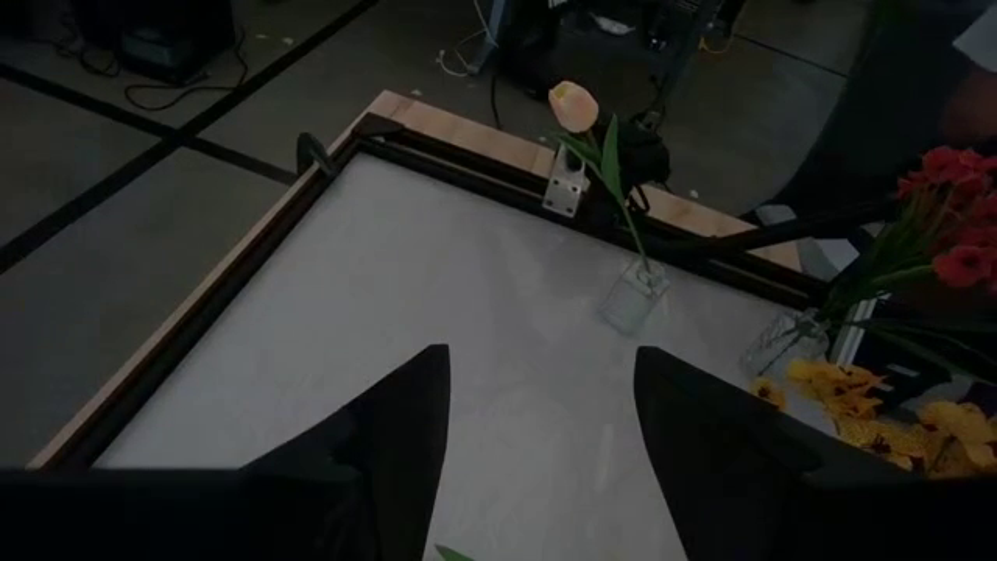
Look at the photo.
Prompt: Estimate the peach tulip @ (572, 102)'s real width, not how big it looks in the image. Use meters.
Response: around 0.043 meters

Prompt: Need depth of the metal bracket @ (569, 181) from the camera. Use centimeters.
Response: around 75.5 centimeters

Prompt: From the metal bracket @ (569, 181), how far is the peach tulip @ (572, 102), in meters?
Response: around 0.361 meters

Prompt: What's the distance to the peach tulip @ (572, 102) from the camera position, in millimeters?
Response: around 397 millimeters

